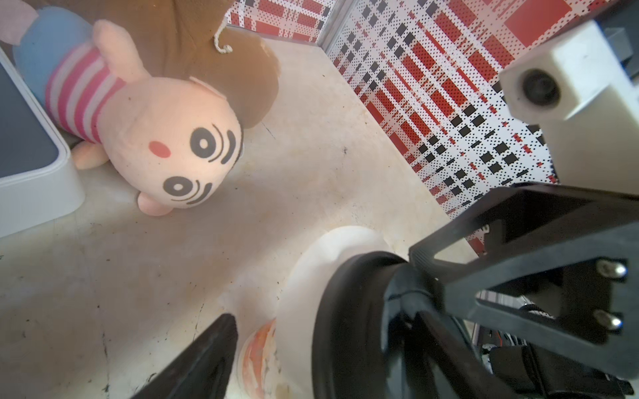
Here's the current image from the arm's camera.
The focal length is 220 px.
[INFO] the brown plush fingertip range: 11 inches
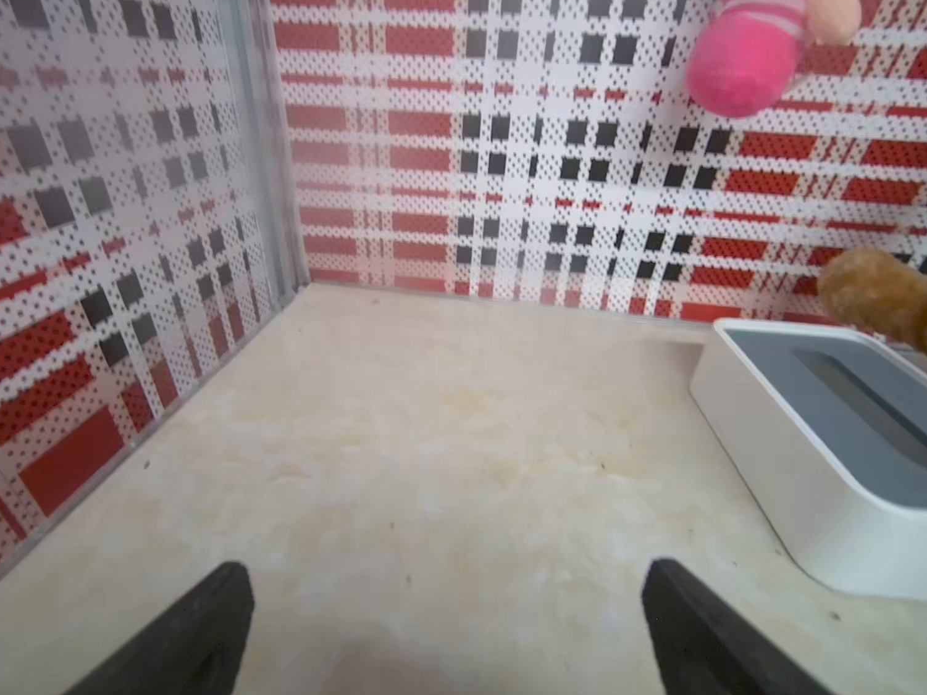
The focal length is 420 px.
[INFO] the white box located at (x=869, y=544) fingertip range: 9 inches
